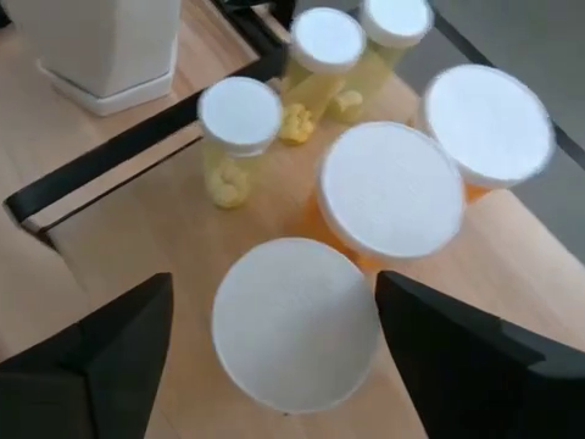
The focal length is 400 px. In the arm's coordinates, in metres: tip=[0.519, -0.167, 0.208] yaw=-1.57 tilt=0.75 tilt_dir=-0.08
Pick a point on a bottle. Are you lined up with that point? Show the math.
Bottle: pixel (239, 104)
Going straight down, the gripper lands at: (281, 286)
Error right in the picture ≈ -0.012 m
Error up in the picture ≈ 0.059 m
Picture right, in the arm's axes = (cos(yaw), sin(yaw)) = (cos(-1.57), sin(-1.57)) = (0.001, -1.000)
Picture up, in the arm's axes = (-sin(yaw), cos(yaw)) = (1.000, 0.001)
Move = error right × picture right + error up × picture up = -0.012 × (0.001, -1.000) + 0.059 × (1.000, 0.001) = (0.059, 0.012) m
Target = tip + move = (0.519, -0.167) + (0.059, 0.012) = (0.578, -0.155) m
Length of the move = √(0.059² + 0.012²) = 0.060 m
Lined up (within 0.02 m)? 0.060 ≥ 0.02, so no
